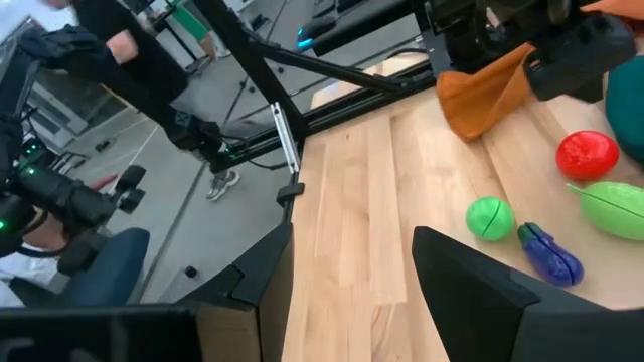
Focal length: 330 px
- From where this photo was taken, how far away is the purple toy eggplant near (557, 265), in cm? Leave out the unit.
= 30.2
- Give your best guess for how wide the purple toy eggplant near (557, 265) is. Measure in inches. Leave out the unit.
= 1.2
